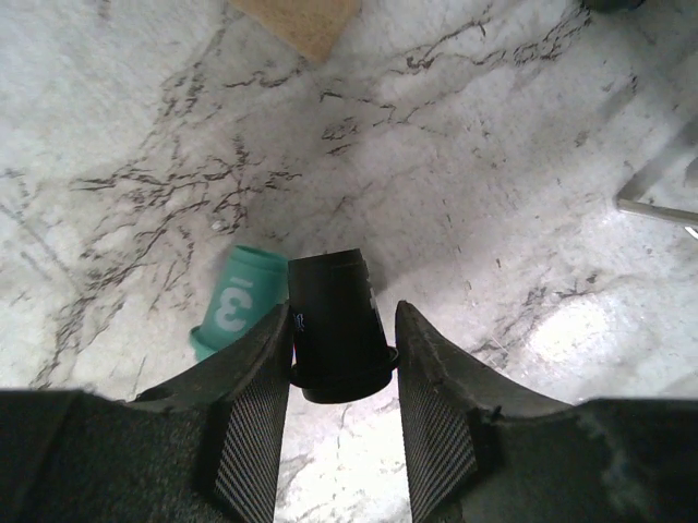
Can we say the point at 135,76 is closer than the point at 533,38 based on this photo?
No

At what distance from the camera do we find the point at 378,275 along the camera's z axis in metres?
0.169

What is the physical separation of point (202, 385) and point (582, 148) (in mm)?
145

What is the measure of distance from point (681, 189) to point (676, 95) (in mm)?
32

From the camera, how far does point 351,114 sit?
0.158 m

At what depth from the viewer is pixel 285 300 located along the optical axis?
0.505ft

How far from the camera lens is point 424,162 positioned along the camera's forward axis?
0.158 metres

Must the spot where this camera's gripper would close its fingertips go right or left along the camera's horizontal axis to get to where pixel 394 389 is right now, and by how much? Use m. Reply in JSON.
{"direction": "right", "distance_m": 0.024}

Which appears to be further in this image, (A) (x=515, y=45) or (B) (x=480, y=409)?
(A) (x=515, y=45)

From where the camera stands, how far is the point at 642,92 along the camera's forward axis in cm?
14.4

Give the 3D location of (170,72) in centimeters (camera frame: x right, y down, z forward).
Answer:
(-6.9, -7.4, 16.3)

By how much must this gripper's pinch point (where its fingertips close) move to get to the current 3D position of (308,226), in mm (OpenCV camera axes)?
(-11, -33, 20)

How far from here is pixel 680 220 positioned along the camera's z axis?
131mm

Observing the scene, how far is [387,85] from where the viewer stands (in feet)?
0.505

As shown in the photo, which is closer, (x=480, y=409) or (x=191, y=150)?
(x=480, y=409)

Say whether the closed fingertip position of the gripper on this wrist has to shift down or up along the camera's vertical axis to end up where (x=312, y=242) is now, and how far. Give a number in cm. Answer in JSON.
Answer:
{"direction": "up", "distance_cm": 2.6}

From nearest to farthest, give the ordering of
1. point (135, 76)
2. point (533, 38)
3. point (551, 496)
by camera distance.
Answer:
point (551, 496) → point (533, 38) → point (135, 76)

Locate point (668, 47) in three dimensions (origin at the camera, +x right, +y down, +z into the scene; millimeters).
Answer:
(105, -72, 140)

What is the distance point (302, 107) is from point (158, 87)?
0.058 metres

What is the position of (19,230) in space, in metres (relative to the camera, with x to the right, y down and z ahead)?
(-0.146, -0.015, 0.186)

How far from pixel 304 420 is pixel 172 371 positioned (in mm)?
63

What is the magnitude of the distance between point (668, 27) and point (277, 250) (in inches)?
6.11

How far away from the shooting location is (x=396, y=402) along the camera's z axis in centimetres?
18.0

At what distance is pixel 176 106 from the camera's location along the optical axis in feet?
0.543

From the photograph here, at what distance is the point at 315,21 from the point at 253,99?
3.6 cm

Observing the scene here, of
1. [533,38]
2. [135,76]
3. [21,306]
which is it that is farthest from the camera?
[21,306]

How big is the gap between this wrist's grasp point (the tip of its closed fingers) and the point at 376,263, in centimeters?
3.1
